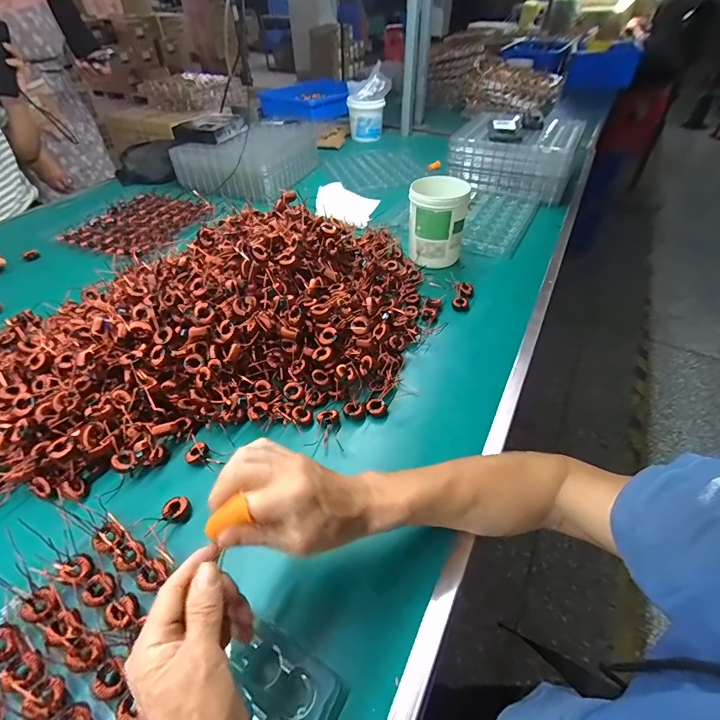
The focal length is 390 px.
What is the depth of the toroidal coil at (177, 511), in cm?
42.0
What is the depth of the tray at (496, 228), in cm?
88.3
